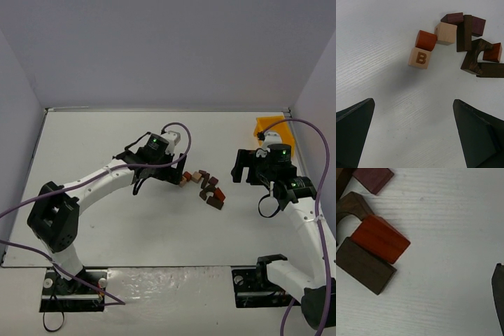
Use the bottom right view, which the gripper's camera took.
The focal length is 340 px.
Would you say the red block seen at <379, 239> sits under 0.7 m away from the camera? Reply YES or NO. YES.
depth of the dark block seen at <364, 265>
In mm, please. Roughly 328 mm.
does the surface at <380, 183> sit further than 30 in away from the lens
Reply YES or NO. NO.
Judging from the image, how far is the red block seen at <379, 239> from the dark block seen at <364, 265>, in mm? Roughly 32 mm.
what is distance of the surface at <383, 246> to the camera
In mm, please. Roughly 323 mm.
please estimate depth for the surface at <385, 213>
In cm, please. Roughly 33.7 cm.
